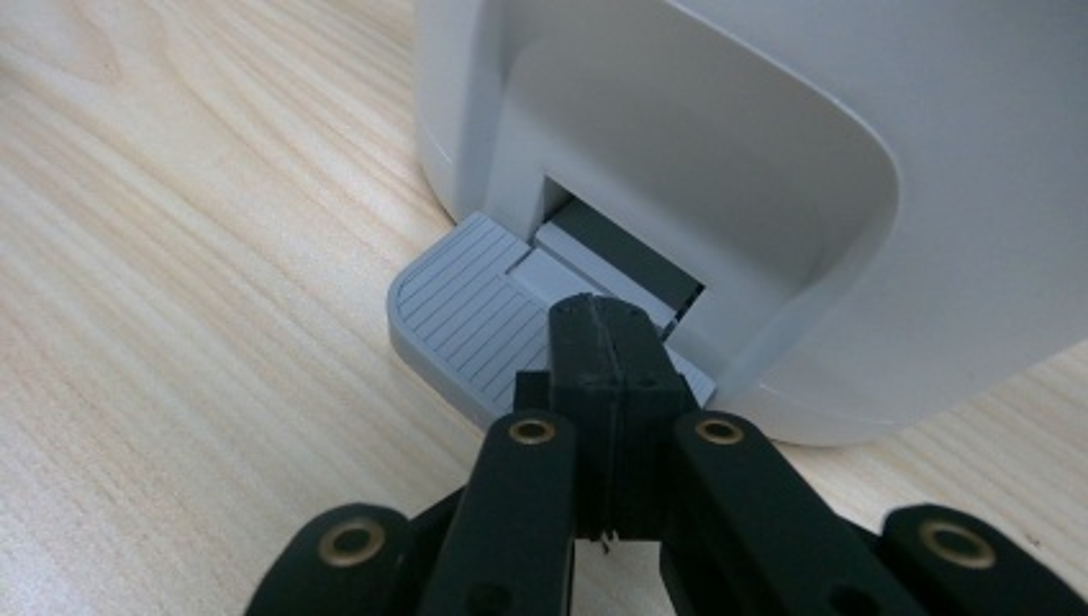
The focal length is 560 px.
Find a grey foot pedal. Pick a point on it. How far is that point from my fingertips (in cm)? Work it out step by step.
Where the fingertips would meet: at (587, 340), depth ~ 11.2 cm
Grey foot pedal: at (473, 296), depth ~ 12.0 cm
Ahead = object depth - fingertip depth = 12.0 - 11.2 = 0.8 cm
Right of the fingertips ~ -2.4 cm
Down from the fingertips ~ -0.9 cm
Straight-line distance = sqrt(ahead**2 + right**2 + down**2) = sqrt(0.8**2 + (-2.4)**2 + (-0.9)**2) = 2.7 cm
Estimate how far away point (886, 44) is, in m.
0.062
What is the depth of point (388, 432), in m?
0.110
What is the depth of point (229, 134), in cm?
14.9
